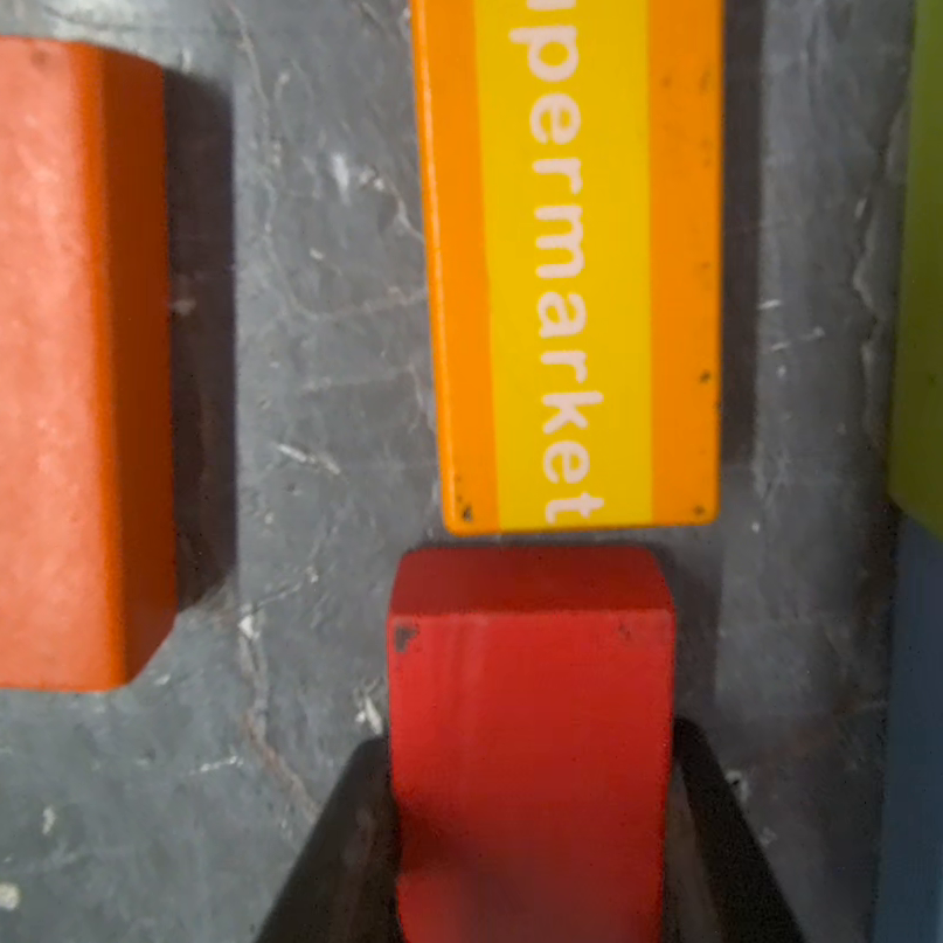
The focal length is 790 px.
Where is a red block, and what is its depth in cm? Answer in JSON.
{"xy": [529, 636], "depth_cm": 7.9}
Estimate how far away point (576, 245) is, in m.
0.074
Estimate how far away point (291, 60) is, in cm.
8.3
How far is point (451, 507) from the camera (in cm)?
7.8
